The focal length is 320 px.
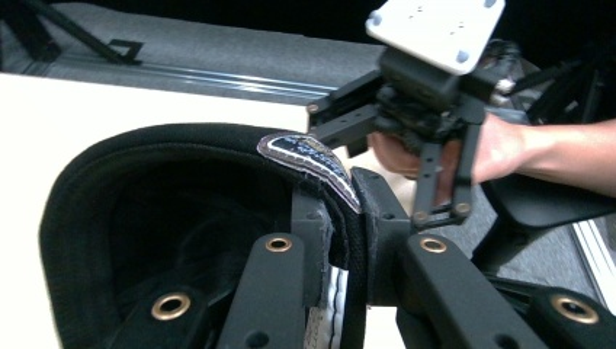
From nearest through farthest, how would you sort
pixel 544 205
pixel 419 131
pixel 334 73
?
pixel 419 131 < pixel 544 205 < pixel 334 73

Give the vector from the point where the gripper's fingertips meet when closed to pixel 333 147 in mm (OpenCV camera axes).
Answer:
(7, -26, 100)

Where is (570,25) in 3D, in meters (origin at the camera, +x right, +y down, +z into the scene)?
(1.017, -0.580, 1.216)

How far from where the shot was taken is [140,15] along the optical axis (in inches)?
59.23

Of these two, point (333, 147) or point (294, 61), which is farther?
point (294, 61)

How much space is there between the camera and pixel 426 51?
0.157 metres

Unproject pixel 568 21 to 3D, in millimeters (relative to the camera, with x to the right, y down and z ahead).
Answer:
(1004, -592, 1208)

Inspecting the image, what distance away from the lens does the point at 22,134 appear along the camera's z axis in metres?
0.332

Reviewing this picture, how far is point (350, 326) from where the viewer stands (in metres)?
0.083

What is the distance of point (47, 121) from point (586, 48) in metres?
1.553

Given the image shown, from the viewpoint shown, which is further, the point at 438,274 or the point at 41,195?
the point at 41,195

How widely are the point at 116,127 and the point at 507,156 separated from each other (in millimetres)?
385

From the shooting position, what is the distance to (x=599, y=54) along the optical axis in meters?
1.086

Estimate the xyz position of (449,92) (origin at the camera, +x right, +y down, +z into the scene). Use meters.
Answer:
(0.075, -0.044, 0.167)

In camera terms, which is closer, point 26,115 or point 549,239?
point 26,115

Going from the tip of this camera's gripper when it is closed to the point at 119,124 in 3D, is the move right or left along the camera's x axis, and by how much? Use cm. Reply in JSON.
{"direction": "left", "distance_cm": 22.1}

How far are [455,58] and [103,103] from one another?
0.378m

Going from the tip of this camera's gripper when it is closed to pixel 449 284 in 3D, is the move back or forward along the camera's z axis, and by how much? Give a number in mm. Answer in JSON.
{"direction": "back", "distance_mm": 54}

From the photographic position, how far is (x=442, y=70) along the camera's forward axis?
0.166 m

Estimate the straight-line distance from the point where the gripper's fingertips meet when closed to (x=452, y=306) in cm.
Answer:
6.4

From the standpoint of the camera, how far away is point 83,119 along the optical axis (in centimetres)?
35.1

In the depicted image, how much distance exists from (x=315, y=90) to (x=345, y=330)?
1.319m

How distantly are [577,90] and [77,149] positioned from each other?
5.072 ft

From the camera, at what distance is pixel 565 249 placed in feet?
3.603

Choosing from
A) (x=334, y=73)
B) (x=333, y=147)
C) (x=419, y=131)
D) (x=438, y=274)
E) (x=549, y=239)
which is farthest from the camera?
(x=334, y=73)

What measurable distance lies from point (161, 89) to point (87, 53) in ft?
1.304

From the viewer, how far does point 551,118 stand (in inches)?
50.47
